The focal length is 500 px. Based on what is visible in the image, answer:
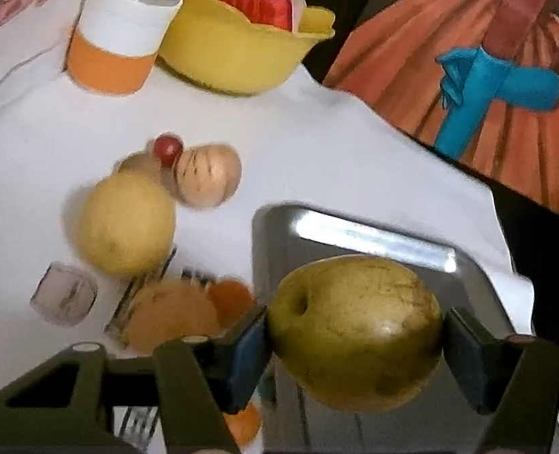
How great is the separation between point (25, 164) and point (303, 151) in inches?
10.71

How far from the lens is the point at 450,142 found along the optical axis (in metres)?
0.913

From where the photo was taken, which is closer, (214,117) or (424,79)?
(214,117)

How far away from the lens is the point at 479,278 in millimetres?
409

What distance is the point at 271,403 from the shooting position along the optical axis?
10.01 inches

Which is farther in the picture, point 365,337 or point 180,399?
point 365,337

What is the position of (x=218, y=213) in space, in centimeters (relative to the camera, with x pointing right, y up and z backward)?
(-4.4, 0.9, -36.1)

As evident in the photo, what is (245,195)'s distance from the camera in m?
0.392

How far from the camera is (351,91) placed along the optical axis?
2.911 feet

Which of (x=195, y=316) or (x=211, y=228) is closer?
(x=195, y=316)

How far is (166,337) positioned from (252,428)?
0.189ft

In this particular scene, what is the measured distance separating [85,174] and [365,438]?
245mm

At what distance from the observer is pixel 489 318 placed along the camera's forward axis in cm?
37.9

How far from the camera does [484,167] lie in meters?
0.935

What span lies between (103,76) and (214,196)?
0.160m

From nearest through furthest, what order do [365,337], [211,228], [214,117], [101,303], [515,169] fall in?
1. [365,337]
2. [101,303]
3. [211,228]
4. [214,117]
5. [515,169]

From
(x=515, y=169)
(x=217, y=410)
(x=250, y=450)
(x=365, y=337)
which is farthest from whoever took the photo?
(x=515, y=169)

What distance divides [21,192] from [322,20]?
38.2cm

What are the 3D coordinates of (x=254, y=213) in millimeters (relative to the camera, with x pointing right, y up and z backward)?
(-19, 10, -382)

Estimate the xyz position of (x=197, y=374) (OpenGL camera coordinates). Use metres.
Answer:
(-0.016, -0.027, -0.090)

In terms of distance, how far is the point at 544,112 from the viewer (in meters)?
0.846

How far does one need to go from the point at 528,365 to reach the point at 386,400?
0.053m

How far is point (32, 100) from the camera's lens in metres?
0.353
